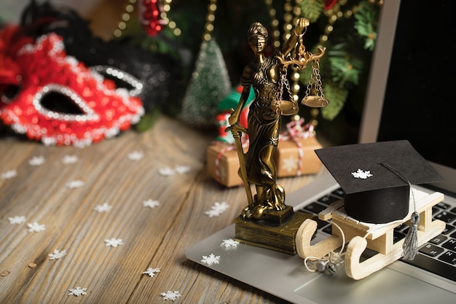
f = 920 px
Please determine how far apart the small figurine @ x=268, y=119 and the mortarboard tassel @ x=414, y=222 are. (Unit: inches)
They're about 5.6 in apart.
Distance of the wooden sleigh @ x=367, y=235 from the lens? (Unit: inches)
It's about 28.4 in away.
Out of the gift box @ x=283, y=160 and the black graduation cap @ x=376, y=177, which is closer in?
That's the black graduation cap.
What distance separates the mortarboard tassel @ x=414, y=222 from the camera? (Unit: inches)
Looks like 28.8 in.
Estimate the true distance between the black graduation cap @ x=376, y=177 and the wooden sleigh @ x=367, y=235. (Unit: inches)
About 1.9 in.
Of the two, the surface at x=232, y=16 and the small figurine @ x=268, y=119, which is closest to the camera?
the small figurine @ x=268, y=119
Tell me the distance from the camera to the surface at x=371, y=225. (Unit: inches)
Somewhere near 28.7 in.
